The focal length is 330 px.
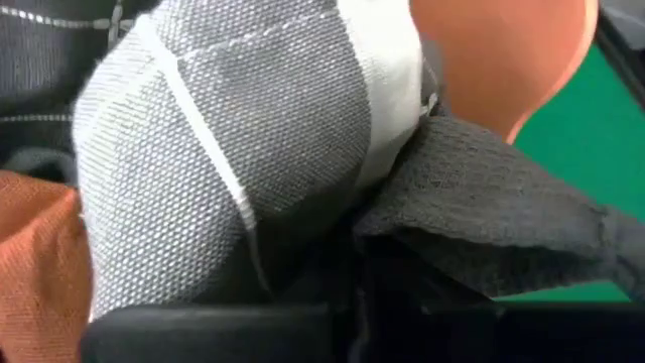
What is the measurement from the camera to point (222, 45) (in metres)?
0.066

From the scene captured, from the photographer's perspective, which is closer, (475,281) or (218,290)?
(218,290)

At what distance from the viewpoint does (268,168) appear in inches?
2.66

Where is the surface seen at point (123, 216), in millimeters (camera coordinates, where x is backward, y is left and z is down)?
(-64, 40, 6)

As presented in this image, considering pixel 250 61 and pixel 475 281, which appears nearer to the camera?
pixel 250 61

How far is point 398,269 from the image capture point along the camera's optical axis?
0.237 feet

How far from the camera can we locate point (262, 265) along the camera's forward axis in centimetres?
7.6

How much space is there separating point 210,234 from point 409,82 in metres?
0.059

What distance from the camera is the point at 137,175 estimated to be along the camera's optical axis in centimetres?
6.5

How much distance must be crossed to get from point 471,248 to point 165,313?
86mm

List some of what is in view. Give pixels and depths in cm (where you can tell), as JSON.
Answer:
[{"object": "dark grey towel", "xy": [484, 211], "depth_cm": 8.5}, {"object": "light grey woven towel", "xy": [252, 131], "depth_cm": 6.6}, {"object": "rust-orange towel", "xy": [36, 263]}]

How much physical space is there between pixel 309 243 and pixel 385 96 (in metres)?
0.042

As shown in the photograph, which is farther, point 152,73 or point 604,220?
point 604,220

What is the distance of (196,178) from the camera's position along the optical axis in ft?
0.210

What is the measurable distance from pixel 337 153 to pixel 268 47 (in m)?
0.027

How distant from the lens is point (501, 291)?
9.7 cm

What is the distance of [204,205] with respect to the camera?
64mm

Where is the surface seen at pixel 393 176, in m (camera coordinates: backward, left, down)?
(-0.093, -0.019, -0.002)
